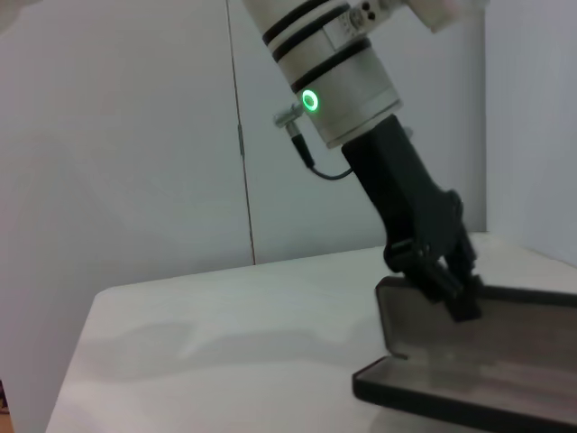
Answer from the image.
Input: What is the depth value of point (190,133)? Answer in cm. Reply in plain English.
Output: Depth: 75.9 cm.
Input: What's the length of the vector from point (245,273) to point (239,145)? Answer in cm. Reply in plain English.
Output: Approximately 18.2 cm.
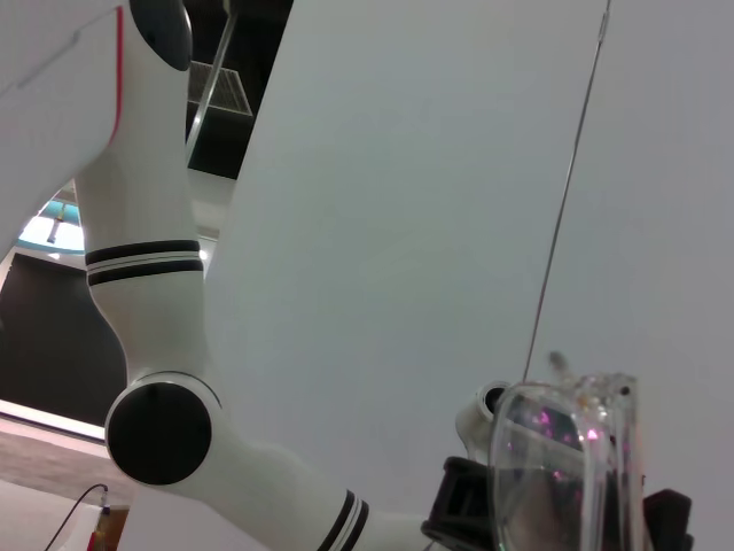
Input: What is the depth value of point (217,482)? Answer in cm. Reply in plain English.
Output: Depth: 41.4 cm.
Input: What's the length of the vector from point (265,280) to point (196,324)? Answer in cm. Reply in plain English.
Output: Approximately 36.6 cm.
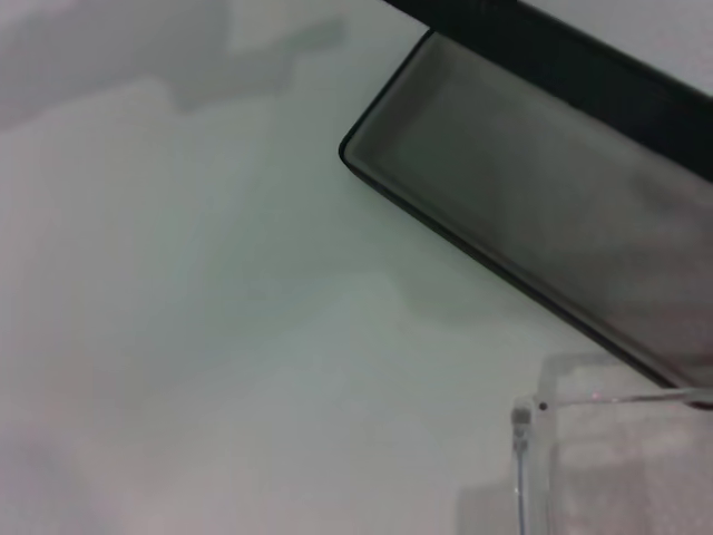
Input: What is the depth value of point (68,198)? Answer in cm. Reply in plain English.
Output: Depth: 32.0 cm.
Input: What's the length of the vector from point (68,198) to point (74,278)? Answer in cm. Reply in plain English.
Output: Approximately 4.0 cm.
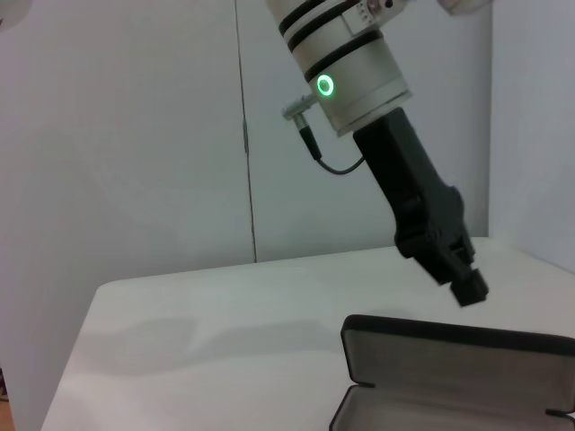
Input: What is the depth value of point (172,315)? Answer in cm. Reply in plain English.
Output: Depth: 62.4 cm.
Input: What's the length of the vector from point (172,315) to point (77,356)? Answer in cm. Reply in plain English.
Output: Approximately 11.5 cm.
